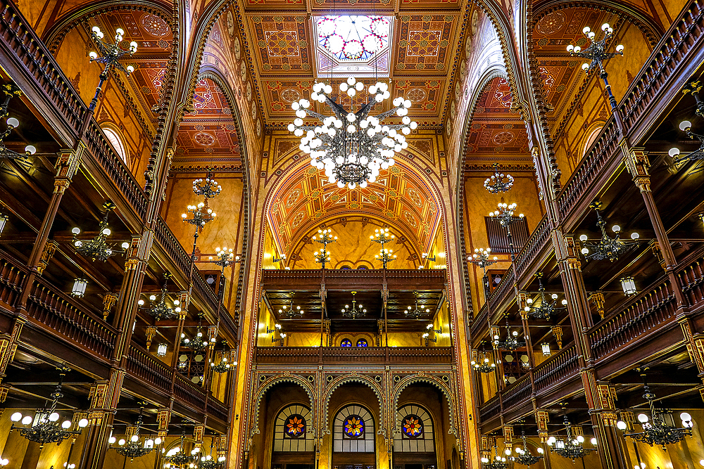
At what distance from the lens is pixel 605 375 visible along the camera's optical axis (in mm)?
9562

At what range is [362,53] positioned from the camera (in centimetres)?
2098

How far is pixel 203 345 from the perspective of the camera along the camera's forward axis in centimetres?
1706

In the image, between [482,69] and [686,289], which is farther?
[482,69]

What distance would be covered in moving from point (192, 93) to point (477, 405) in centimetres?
1583

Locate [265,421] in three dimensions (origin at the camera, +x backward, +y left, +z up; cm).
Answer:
(-2466, 456, -990)

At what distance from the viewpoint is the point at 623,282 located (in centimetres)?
1032

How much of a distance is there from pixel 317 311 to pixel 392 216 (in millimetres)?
8217

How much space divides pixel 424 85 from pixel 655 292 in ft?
54.0

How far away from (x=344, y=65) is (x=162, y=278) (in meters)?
12.6

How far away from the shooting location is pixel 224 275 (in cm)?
2134

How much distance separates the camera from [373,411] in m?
25.0

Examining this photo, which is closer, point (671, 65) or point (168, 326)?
point (671, 65)

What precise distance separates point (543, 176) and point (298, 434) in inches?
748

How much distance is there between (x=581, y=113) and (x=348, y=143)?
11.7m

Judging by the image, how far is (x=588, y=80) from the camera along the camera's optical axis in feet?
60.3

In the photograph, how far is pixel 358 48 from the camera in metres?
20.9

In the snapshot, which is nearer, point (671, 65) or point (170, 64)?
point (671, 65)

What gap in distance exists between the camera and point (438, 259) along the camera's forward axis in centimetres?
2519

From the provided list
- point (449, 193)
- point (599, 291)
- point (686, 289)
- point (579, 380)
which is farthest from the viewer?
point (449, 193)

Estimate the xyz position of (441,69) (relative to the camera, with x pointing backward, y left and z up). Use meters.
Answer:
(-21.58, -4.15, 7.62)

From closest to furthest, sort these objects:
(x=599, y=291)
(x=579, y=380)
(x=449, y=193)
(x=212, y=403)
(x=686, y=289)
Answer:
(x=686, y=289) < (x=579, y=380) < (x=599, y=291) < (x=212, y=403) < (x=449, y=193)

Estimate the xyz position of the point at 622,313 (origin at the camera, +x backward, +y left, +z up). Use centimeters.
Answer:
(-914, -531, -156)
